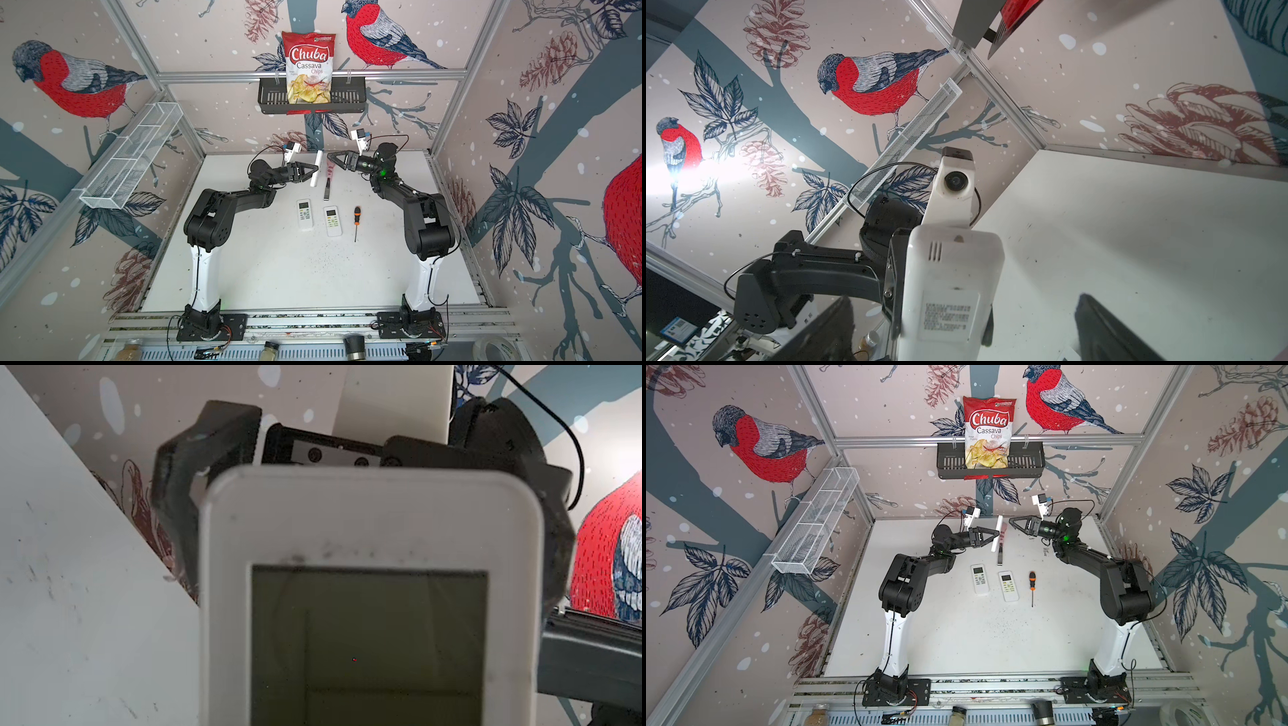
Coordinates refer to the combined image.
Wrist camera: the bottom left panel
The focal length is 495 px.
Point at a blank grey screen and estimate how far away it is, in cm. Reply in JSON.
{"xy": [366, 647], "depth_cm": 7.8}
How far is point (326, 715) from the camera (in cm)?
7.8
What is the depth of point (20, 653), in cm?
35.1
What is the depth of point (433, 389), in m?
0.197
